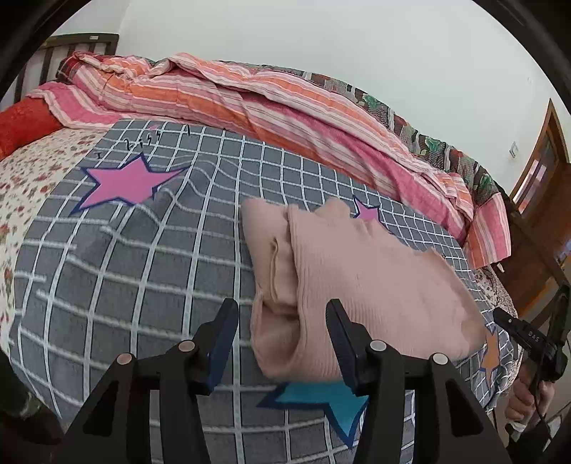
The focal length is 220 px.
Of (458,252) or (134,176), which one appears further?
(458,252)

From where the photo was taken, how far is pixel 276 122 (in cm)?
45.1

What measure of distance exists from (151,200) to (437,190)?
72.0 centimetres

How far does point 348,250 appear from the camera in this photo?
0.252 meters

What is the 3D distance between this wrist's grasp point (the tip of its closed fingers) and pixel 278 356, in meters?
0.052

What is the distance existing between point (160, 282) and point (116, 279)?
0.136ft

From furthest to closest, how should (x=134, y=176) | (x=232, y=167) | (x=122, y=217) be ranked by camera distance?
(x=232, y=167) > (x=134, y=176) > (x=122, y=217)

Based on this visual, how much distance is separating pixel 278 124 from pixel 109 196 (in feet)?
1.292

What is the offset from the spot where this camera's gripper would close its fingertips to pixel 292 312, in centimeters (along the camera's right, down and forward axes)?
(0.9, 1.7, 3.9)

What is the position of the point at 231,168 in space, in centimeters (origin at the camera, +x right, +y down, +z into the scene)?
(-8.8, -13.8, 35.9)

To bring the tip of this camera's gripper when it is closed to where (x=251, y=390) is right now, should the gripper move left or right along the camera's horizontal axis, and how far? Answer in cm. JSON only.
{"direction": "left", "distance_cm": 2.4}

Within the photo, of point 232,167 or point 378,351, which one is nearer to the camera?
point 378,351

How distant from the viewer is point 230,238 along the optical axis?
9.28 inches

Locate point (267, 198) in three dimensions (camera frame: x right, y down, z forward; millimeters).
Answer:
(-24, -80, 347)

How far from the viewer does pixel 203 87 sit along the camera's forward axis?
1.314ft

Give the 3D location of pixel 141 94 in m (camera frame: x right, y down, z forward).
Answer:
(-0.364, -0.400, 0.376)

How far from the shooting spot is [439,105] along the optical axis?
0.537 metres

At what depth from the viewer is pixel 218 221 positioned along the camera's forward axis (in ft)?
0.822

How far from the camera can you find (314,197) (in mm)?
410

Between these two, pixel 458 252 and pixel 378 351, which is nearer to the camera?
pixel 378 351

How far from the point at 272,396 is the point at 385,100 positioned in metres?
0.841

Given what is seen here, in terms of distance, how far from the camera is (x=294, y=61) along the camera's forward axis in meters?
0.530

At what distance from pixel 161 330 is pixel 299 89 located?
56.1 centimetres

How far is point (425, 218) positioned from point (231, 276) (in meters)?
0.581

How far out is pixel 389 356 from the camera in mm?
66

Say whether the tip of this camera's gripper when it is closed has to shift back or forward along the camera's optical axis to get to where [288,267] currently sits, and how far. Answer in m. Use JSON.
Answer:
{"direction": "forward", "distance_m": 0.062}

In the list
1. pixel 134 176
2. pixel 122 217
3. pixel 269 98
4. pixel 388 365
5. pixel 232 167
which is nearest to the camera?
pixel 388 365
